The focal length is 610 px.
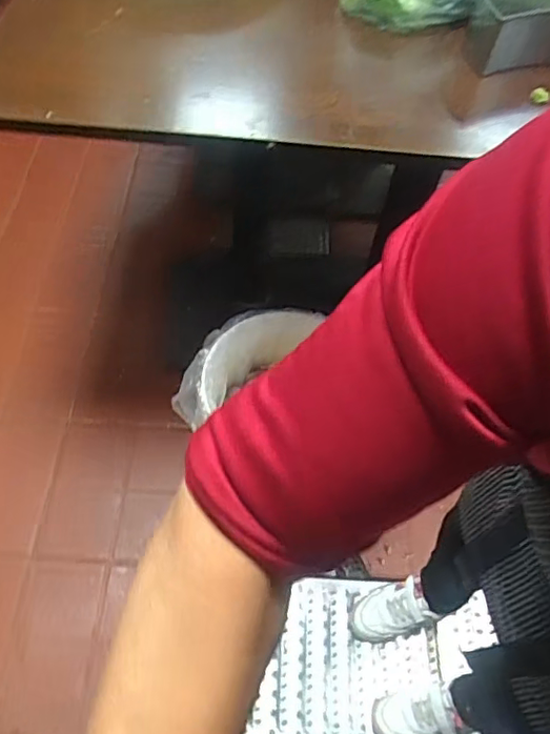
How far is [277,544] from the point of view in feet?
0.877

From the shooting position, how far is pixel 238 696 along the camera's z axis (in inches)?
10.49

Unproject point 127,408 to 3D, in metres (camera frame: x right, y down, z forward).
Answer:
(-0.326, 0.091, 1.347)

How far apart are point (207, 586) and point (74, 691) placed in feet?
3.104

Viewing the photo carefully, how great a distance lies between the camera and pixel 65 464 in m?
1.258

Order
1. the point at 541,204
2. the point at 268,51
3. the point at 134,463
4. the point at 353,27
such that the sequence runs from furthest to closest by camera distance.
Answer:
the point at 134,463 > the point at 268,51 > the point at 353,27 > the point at 541,204

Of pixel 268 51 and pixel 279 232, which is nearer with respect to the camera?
pixel 268 51

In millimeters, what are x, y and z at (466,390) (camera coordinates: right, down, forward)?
(66, 8, 209)

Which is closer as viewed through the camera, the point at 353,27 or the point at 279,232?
the point at 353,27

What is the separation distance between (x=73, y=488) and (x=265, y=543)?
106.6cm

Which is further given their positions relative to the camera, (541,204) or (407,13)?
(407,13)

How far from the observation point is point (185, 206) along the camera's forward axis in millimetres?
1549

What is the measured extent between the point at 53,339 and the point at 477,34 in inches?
45.57

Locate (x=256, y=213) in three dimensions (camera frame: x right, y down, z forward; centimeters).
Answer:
(-5.3, -42.4, 166.5)

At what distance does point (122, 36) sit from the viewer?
909mm

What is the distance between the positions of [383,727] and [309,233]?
121.1 cm

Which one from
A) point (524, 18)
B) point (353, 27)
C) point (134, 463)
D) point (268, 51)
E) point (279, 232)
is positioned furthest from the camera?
point (279, 232)

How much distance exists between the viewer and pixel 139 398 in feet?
4.577

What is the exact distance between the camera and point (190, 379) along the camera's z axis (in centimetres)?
101.2

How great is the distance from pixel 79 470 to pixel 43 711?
42.7 centimetres

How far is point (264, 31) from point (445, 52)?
0.296m

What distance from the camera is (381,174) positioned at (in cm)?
159.7

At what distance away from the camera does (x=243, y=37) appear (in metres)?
0.984
